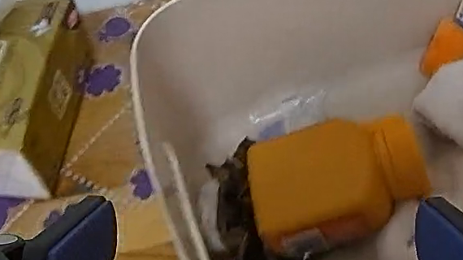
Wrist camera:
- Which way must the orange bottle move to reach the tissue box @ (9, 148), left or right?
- Left.
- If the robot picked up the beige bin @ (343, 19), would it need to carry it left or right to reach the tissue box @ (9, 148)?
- Left.
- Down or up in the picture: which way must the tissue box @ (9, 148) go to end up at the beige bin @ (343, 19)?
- Up.
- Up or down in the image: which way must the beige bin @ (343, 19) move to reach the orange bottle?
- Down.
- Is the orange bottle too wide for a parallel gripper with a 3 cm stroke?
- Yes.
